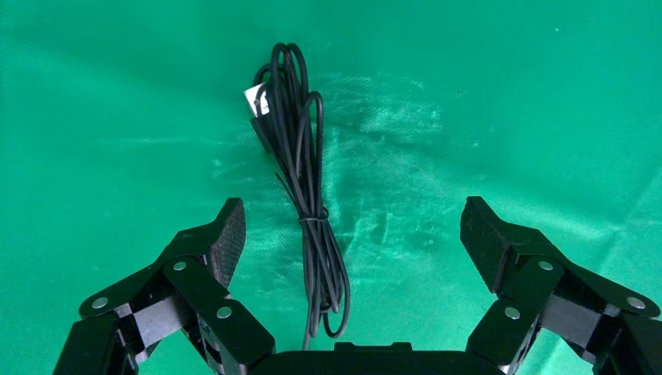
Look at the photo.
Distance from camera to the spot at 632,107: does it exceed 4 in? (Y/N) Y
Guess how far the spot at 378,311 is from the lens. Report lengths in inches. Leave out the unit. 8.3
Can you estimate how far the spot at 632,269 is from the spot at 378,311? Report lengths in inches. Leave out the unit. 6.7
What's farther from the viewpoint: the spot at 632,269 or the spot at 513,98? spot at 632,269
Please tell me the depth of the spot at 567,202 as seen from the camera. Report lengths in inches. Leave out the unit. 7.9
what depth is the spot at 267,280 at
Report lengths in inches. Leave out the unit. 7.9
